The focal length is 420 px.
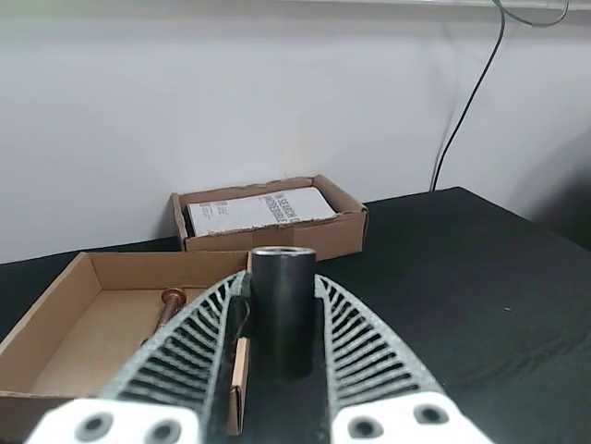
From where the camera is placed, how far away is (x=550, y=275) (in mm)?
401

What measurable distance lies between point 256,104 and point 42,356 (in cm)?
30.3

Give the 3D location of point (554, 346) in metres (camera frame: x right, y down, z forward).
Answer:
(0.198, 0.098, 0.317)

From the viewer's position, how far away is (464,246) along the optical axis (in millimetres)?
454

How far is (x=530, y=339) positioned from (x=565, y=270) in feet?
0.414

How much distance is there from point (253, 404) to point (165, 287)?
15.0 cm

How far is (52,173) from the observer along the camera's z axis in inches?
16.20

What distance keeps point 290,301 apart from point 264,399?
7.29 inches

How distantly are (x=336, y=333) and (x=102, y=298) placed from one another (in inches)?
12.65

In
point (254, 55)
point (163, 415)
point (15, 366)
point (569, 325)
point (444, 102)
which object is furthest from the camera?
point (444, 102)

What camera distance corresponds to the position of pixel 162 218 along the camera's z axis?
0.471 metres

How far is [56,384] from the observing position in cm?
28.3

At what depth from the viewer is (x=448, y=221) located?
508mm

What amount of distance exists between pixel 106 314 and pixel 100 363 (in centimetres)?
5.8

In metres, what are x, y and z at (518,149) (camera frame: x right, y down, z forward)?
(0.335, -0.098, 0.622)

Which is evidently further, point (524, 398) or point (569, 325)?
point (569, 325)

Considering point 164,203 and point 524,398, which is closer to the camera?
point 524,398

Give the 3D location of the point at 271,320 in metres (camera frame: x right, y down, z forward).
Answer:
(-0.006, 0.030, 0.121)

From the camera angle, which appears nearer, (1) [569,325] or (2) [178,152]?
(1) [569,325]

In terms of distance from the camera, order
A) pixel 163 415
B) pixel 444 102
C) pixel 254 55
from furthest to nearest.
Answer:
pixel 444 102 > pixel 254 55 > pixel 163 415

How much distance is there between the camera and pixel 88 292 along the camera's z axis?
0.360m

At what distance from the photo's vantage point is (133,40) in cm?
38.7

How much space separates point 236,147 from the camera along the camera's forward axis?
0.467 metres
